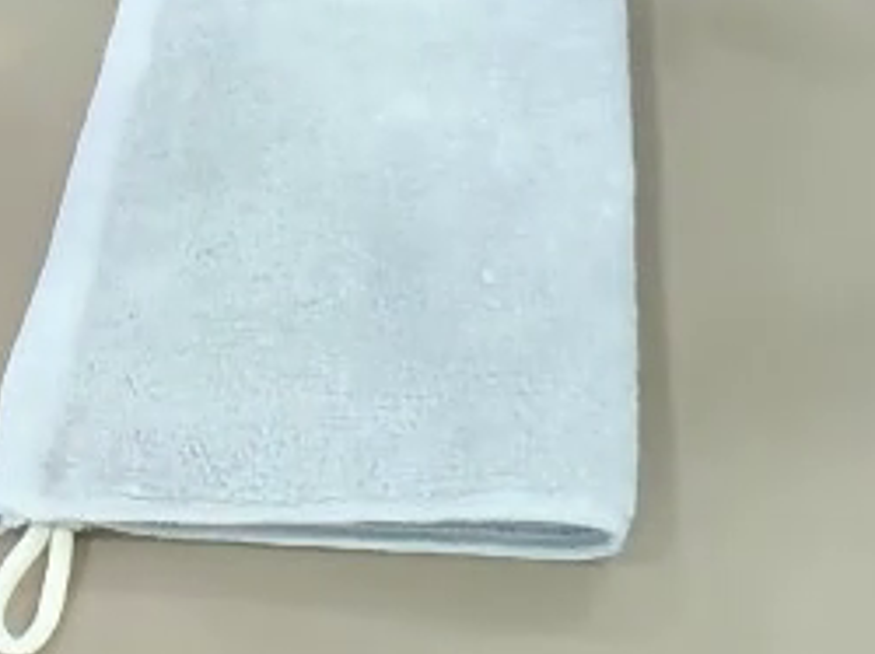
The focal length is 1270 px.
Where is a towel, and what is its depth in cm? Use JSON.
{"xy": [355, 159], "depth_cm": 38.9}
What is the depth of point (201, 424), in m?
0.347
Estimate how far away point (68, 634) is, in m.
0.320
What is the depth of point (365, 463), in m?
0.340
